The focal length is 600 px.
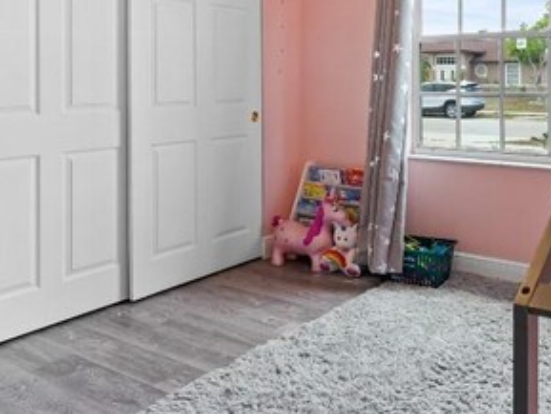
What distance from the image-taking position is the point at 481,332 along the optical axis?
8.77 feet

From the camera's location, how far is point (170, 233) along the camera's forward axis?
355 cm

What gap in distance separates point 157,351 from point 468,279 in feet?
5.57

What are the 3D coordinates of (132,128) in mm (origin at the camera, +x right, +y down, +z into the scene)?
(-712, -416, 3280)

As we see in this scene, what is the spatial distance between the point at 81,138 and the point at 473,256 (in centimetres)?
220

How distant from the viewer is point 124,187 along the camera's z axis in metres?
3.34

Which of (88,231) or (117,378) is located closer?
(117,378)

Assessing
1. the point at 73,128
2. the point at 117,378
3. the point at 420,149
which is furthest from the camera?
the point at 420,149

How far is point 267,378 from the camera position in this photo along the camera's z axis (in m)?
2.43

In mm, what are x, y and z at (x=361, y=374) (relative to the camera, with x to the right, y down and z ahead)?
(343, 639, 2395)

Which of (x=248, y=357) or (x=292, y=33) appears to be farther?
(x=292, y=33)

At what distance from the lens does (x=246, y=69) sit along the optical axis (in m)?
3.80

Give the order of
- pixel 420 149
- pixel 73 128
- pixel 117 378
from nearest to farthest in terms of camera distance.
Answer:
pixel 117 378
pixel 73 128
pixel 420 149

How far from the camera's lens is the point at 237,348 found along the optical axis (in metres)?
2.76

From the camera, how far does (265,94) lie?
3.94 metres

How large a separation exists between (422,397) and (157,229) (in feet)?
5.99

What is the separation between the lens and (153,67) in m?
3.33

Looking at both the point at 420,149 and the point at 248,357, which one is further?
the point at 420,149

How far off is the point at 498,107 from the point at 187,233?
193 cm

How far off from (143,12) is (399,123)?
1.51 meters

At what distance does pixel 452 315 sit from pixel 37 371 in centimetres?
178

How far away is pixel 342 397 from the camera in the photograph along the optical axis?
2239 mm

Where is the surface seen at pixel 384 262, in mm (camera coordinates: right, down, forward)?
(636, 316, 3486)
